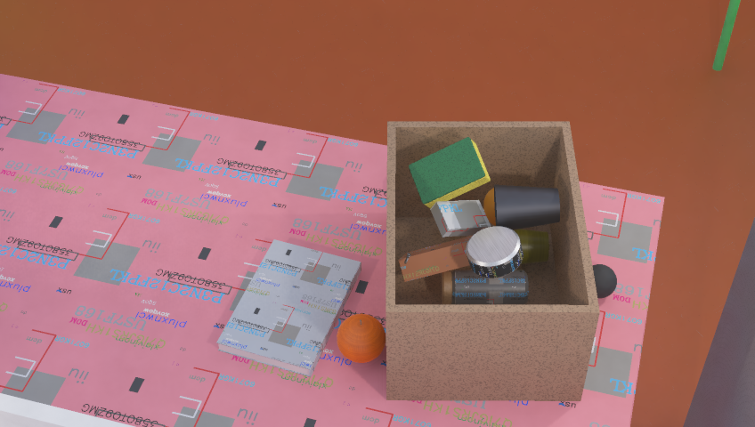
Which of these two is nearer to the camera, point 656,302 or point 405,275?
point 405,275

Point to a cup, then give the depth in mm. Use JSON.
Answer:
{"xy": [525, 206], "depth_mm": 1747}

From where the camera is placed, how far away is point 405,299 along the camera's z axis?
73.56 inches

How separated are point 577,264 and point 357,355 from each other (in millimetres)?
366

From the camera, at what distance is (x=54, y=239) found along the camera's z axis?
197.3cm

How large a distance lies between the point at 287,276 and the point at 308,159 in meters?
0.306

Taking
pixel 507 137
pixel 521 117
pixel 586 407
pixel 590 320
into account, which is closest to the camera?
pixel 590 320

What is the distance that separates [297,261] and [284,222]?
11.5cm

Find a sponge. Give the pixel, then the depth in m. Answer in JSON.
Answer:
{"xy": [449, 173], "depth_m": 1.769}

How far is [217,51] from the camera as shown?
3472 millimetres

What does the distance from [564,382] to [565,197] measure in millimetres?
301

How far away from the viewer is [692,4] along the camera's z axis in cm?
361.1

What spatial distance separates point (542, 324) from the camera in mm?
1591

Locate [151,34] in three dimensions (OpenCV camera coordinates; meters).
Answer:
(-0.712, -0.566, 3.534)

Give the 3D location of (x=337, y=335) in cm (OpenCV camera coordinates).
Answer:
(-6.2, 19.3, 176.2)

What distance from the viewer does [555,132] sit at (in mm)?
1846

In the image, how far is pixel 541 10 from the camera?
359.9 centimetres

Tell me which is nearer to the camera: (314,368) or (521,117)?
(314,368)

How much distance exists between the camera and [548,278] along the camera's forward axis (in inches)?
74.64
